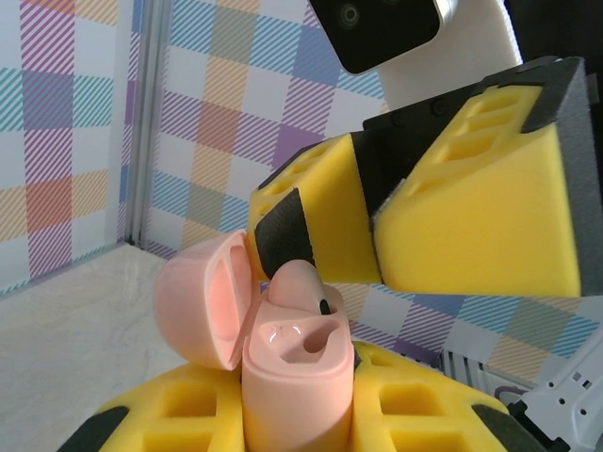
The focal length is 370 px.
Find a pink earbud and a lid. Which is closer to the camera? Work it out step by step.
Pink earbud: pixel (296, 287), depth ≈ 8.3 cm
Lid: pixel (205, 287), depth ≈ 6.3 cm
Compare the depths: 6.3 < 8.3
Answer: lid
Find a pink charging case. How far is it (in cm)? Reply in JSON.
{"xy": [214, 317], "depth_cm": 6.4}
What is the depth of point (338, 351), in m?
0.07
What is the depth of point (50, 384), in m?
0.46
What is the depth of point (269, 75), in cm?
69.9
